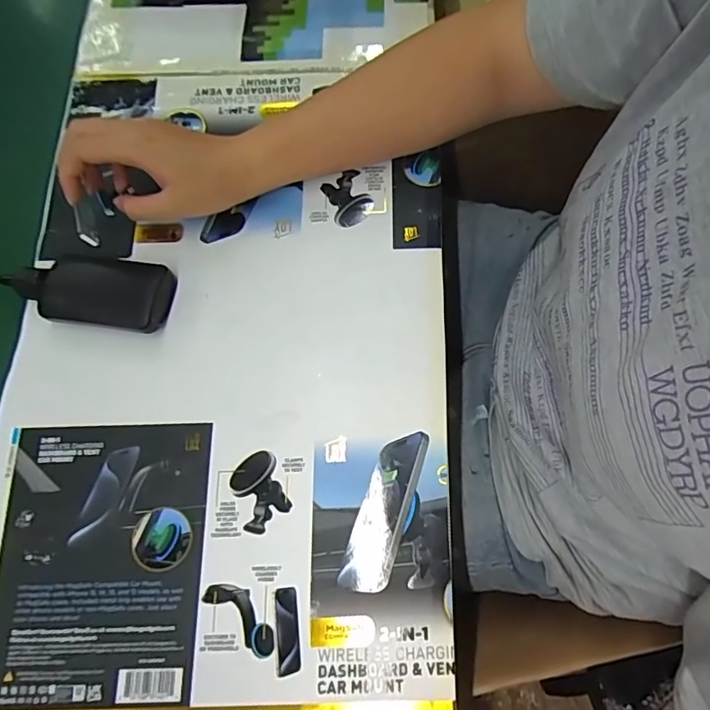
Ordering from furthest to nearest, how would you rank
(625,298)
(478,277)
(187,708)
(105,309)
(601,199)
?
(478,277)
(105,309)
(187,708)
(601,199)
(625,298)

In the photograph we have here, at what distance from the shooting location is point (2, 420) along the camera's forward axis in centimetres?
41.5

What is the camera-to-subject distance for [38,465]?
0.40 m

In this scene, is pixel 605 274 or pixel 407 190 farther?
pixel 407 190

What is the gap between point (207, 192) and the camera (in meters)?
0.40

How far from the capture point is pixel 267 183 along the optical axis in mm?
410

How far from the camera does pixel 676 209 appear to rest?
0.24m

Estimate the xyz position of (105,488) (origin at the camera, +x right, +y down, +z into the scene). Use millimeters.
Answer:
(-176, 96, 388)

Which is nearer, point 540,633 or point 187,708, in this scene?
point 187,708

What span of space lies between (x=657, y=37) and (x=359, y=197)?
0.788 feet

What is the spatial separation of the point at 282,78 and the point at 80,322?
276 mm

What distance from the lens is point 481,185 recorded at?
2.152 feet

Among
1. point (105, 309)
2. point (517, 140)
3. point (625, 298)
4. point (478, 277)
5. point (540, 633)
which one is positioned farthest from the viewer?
point (517, 140)

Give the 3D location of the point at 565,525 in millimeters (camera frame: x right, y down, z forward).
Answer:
(175, 141, 390)

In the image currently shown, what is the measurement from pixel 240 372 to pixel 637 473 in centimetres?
28.7

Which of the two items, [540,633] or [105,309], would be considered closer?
[105,309]

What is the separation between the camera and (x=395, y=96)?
385 millimetres

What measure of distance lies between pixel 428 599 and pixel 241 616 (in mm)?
127

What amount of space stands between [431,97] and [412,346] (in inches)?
7.83

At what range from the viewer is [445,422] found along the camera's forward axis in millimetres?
366

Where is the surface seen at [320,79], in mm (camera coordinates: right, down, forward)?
(-29, -255, 460)

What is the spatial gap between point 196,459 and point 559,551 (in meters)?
0.31

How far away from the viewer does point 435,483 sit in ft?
1.16
